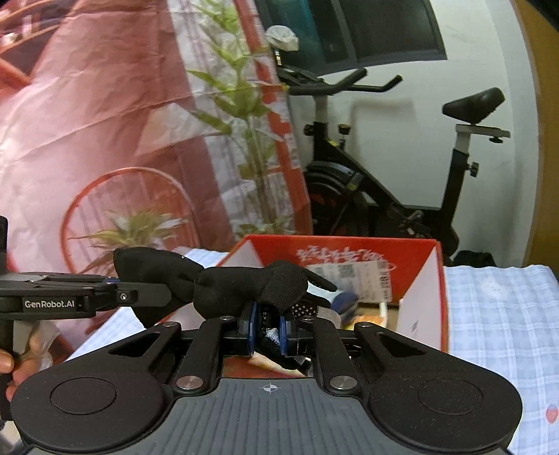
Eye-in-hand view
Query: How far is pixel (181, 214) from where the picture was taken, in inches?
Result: 29.2 in.
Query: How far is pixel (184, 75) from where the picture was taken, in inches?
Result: 25.0 in.
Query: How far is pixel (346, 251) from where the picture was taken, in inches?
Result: 14.4 in.
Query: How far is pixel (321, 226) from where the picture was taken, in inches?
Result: 48.1 in.
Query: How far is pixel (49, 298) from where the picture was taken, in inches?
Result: 4.0 in.
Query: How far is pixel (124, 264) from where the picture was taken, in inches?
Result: 6.9 in.
